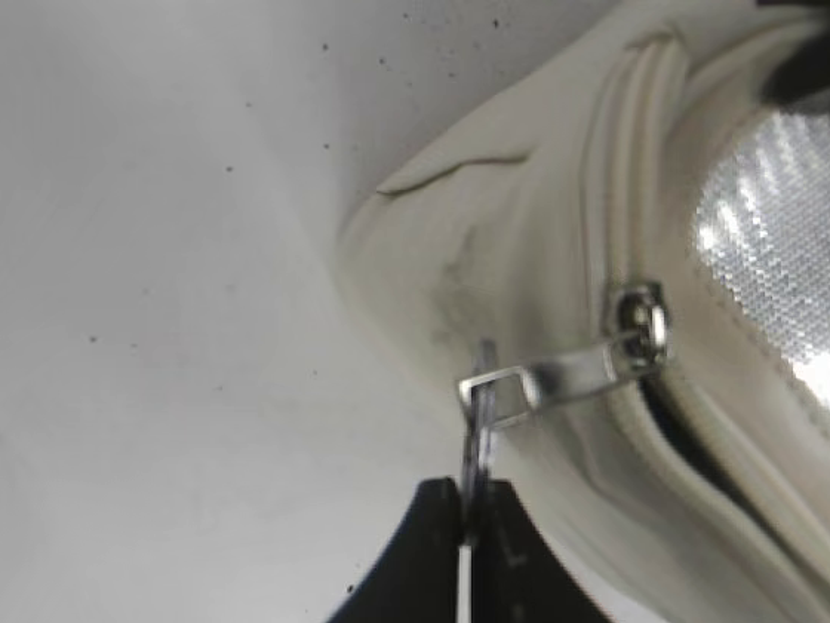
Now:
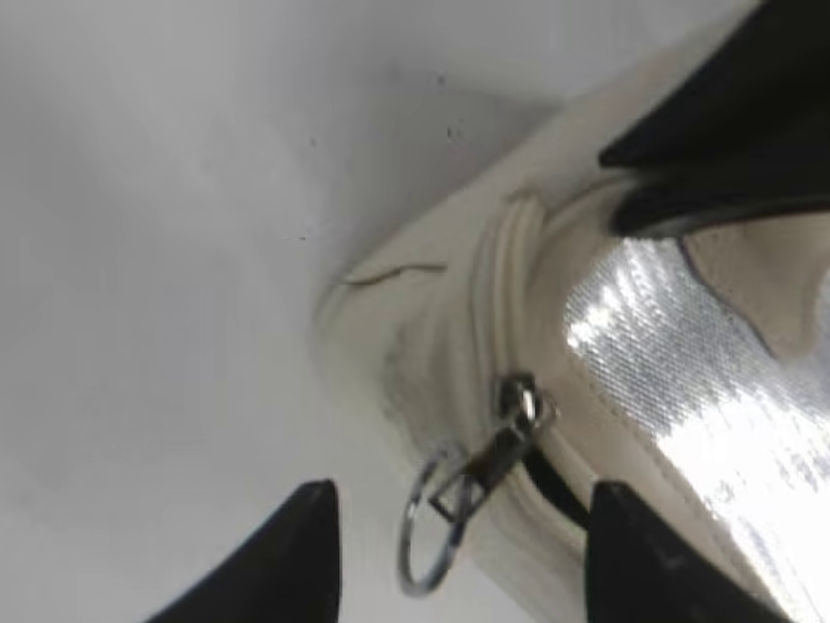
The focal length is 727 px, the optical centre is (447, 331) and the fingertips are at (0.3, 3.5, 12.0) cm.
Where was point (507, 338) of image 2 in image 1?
[631, 234]
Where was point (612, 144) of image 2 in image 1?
out of view
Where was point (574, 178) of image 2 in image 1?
[727, 19]
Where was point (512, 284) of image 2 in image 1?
[641, 158]
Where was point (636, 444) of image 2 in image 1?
[777, 378]
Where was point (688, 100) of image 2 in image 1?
out of view
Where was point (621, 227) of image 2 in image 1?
[779, 92]
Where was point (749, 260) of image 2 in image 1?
out of view
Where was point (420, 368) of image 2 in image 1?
[494, 278]
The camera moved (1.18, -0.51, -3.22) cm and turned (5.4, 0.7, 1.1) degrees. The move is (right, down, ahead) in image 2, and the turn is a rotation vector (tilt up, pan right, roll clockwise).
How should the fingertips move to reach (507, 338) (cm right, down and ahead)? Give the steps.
Same point in image 1: (631, 234)
Lens distortion: small
With the camera's turn undone = (631, 234) rotated by (-5.4, -0.7, -1.1) degrees = (619, 300)
Disparity in x = 619 - 507 = 112 px
Pixels from centre = 619 - 447 = 172 px
Depth = (focal length * move right - pixels from centre * move ahead) / disparity = (727 * 1.18 - 172 * (-3.22)) / 112 = (857.86 - (-553.84)) / 112 = 1411.7 / 112 = 12.6 cm
Right of the camera = (x - centre x) * depth / focal length = (507 - 447) * 12.6 / 727 = 1.0 cm
Down from the camera = (y - centre y) * depth / focal length = (338 - 331) * 12.6 / 727 = 0.1 cm
From the fingertips = (right, down, depth) - fingertips = (1.0, 0.1, 12.6) - (0.3, 3.5, 12.0) = (0.7, -3.4, 0.6) cm
Between the fingers? no
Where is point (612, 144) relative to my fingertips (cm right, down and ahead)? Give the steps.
Same point in image 1: out of view, so can't triangulate
Depth by eye ≈ 13.9 cm
Right of the camera = (x - centre x) * depth / focal length = (612 - 447) * 13.9 / 727 = 3.2 cm
Down from the camera = (y - centre y) * depth / focal length = (144 - 331) * 13.9 / 727 = -3.6 cm
From the fingertips = (right, down, depth) - fingertips = (3.2, -3.6, 13.9) - (0.3, 3.5, 12.0) = (2.9, -7.1, 1.9) cm
Between the fingers? no
